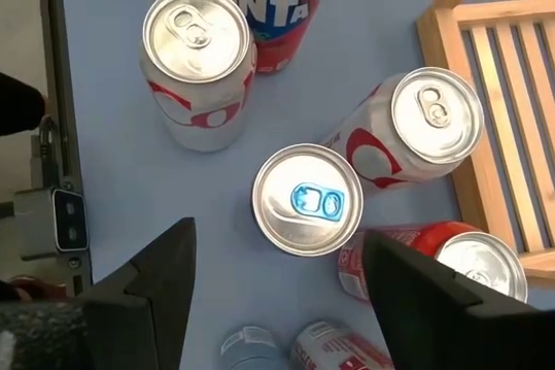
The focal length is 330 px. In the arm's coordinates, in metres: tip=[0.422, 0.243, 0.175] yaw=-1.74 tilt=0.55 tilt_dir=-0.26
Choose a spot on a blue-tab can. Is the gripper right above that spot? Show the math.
Blue-tab can: pixel (306, 200)
Spot straight below the gripper: (276, 246)
Gap right in the image ≈ 0.014 m
Gap up in the image ≈ 0.021 m
Image right, in the arm's axes = (cos(yaw), sin(yaw)) = (cos(-1.74), sin(-1.74)) = (-0.168, -0.986)
Image up, in the arm's axes = (-sin(yaw), cos(yaw)) = (0.986, -0.168)
Move = gap right × image right + gap up × image up = 0.014 × (-0.168, -0.986) + 0.021 × (0.986, -0.168) = (0.018, -0.017) m
Target = tip + move = (0.422, 0.243) + (0.018, -0.017) = (0.440, 0.226) m
Distance to move = √(0.018² + (-0.017)²) = 0.025 m
Lined up (within 0.02 m)? 0.025 ≥ 0.02, so no
